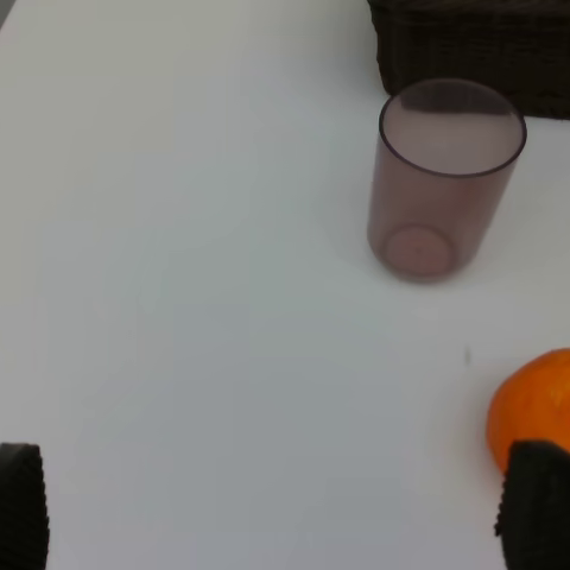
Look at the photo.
Operator: Figure out the length of the cup. I need it in centimeters.
Robot: 11.1 cm.
Operator: What gripper opening do I need for the cup, in centimeters?
Robot: 6.9 cm, roughly.
